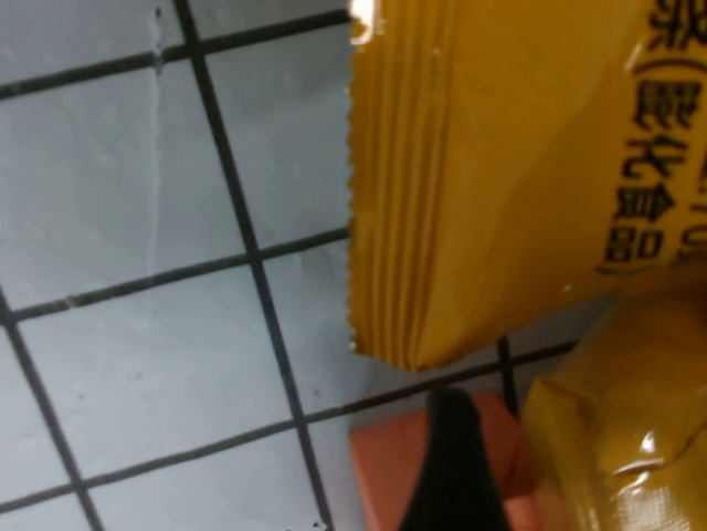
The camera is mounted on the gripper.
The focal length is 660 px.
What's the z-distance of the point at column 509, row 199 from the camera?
approximately 86 millimetres
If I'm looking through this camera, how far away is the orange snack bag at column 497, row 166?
approximately 85 millimetres
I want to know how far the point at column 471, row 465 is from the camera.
approximately 86 millimetres
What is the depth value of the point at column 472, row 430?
approximately 96 millimetres
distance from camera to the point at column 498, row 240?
approximately 90 millimetres
